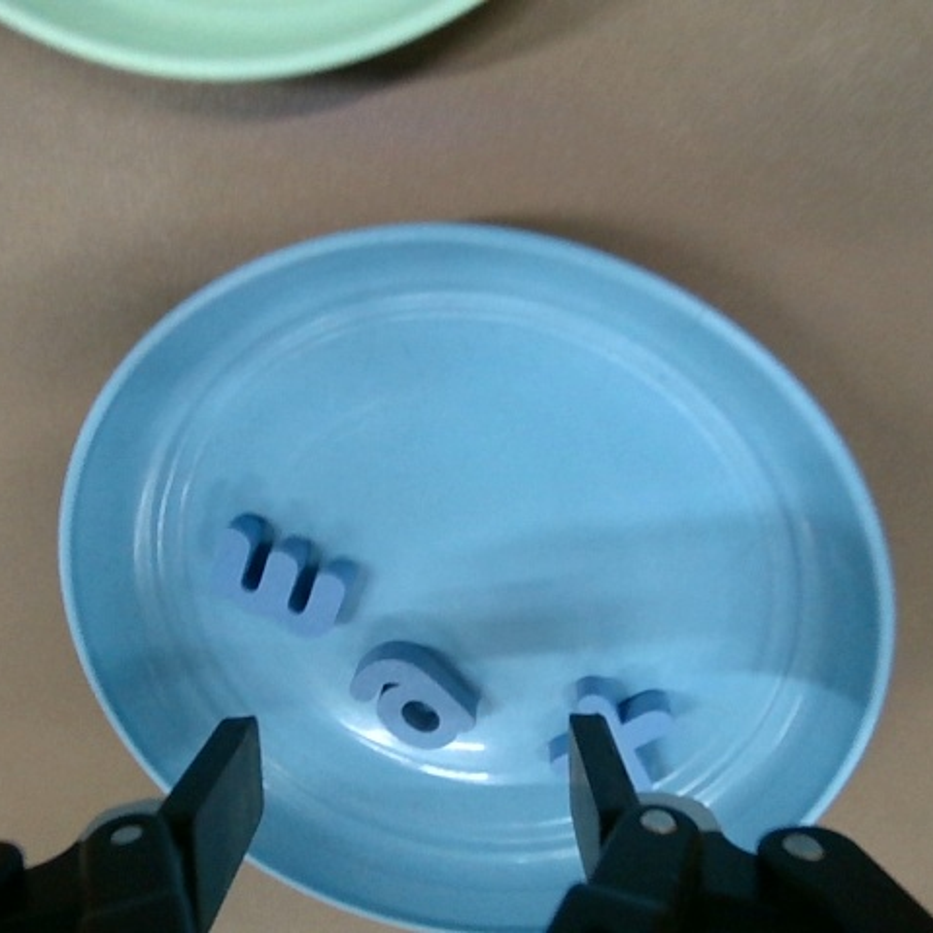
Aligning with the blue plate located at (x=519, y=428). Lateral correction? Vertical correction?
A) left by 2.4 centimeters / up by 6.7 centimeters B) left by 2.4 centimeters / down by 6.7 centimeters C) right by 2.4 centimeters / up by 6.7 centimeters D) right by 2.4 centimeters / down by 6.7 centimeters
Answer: C) right by 2.4 centimeters / up by 6.7 centimeters
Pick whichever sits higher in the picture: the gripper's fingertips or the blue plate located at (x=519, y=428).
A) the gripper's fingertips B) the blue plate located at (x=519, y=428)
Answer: B) the blue plate located at (x=519, y=428)
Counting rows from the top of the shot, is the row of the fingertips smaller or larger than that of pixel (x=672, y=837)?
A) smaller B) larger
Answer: A) smaller
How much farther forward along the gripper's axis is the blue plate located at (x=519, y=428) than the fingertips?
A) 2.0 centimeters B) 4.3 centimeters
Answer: A) 2.0 centimeters
